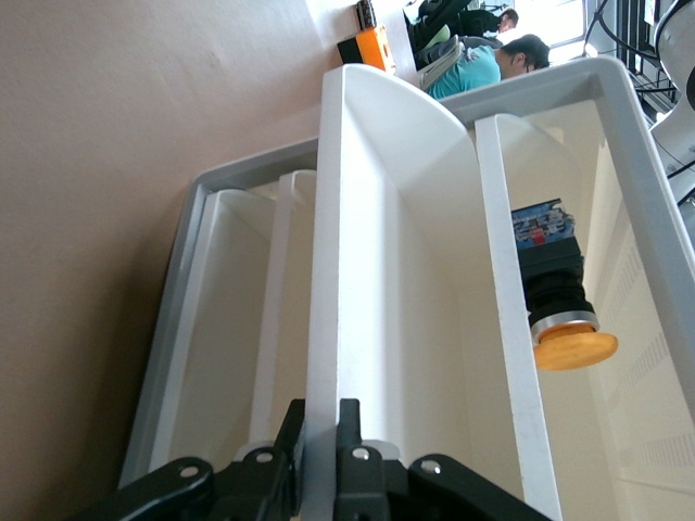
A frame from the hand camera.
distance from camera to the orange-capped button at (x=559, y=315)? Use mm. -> ~184 mm
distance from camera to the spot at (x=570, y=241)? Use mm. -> ~198 mm
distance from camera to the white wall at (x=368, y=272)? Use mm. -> ~217 mm
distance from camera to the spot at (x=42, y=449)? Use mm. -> ~195 mm
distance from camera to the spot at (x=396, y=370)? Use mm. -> ~220 mm
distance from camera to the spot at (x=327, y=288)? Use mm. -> ~154 mm
